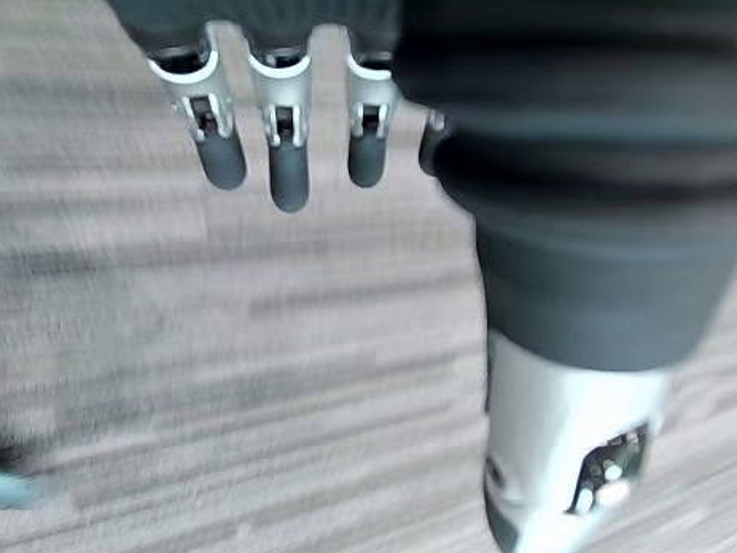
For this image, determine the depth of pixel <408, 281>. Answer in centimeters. 78.2 cm
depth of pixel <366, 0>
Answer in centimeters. 6.7 cm
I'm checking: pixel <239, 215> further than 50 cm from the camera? yes
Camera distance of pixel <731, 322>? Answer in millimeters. 1236 mm
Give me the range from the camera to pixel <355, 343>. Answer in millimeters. 747 mm
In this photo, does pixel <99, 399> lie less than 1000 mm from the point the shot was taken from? yes
